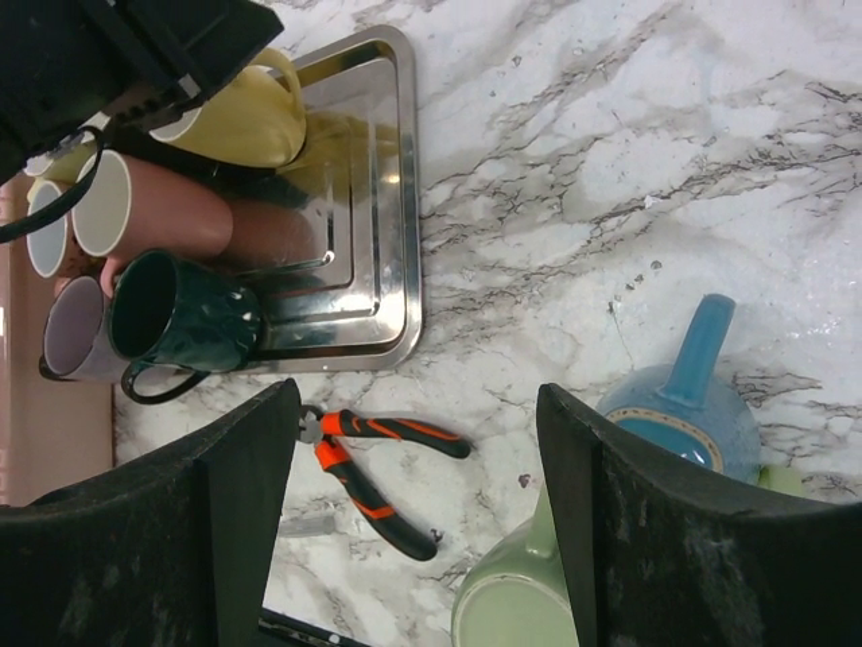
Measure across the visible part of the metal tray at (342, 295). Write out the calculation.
Physical size ≈ 25.8 cm
Edge pixels: (325, 47), (334, 369)
Size in the image = √((334 - 325)² + (369 - 47)²) = 322 px
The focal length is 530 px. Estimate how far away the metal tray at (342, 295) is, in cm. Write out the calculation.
Distance from the camera = focal length × physical size / size in the image = 530 × 25.8 / 322 = 42.5 cm
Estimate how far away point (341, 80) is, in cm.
42.4
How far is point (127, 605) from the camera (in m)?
0.068
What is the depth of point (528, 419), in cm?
33.9
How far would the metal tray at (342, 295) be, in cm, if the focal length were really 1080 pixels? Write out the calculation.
Distance from the camera = focal length × physical size / size in the image = 1080 × 25.8 / 322 = 86.5 cm
